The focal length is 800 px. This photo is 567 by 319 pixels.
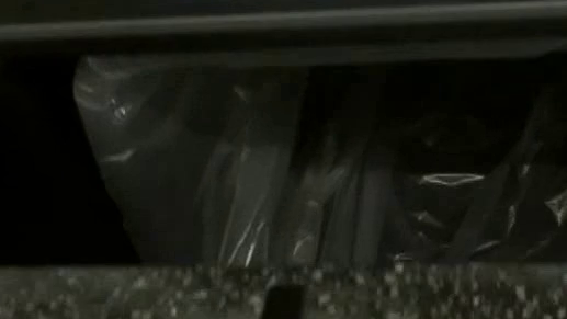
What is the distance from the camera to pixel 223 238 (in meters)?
0.579

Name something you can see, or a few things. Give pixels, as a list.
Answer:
- plastic-lined bin (457, 152)

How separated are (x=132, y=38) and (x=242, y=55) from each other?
0.050m

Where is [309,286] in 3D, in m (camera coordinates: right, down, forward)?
(0.008, 0.037, 0.235)

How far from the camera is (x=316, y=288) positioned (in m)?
0.234

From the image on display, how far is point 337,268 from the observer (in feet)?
0.785

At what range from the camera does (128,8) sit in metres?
0.380

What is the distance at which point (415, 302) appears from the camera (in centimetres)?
22.5

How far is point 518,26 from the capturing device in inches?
13.36

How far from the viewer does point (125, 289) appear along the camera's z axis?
0.815 feet

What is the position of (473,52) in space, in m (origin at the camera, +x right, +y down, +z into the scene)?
(0.086, -0.049, 0.359)

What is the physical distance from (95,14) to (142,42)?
0.079 ft

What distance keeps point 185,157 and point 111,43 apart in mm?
159

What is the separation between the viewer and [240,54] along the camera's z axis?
1.249ft
